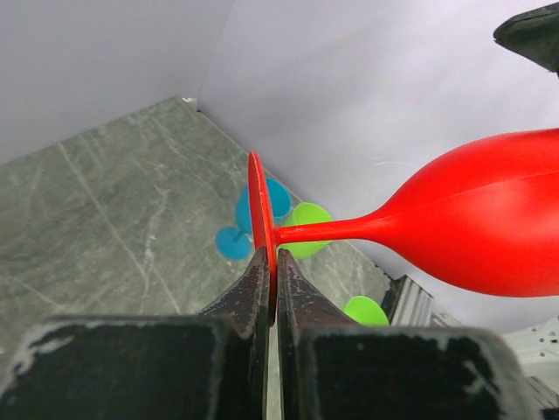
How far is the spot at pixel x=134, y=247 to the spot at pixel x=69, y=253? (in m) Tell me briefly.
Roughly 0.096 meters in a straight line.
Now find how far the spot at pixel x=162, y=308 is from the spot at pixel x=538, y=206. (in m) Tell me briefly.
roughly 0.532 meters
The spot at pixel x=43, y=305 is how far from the camera? (in m) Tell me briefly.
The depth is 0.474 meters.
Let me know the depth of the spot at pixel x=69, y=253. (in m) Tell me briefly.
Estimated at 0.530 meters.
whether the spot at pixel x=538, y=206 is farther from the viewer than the spot at pixel x=162, y=308
No
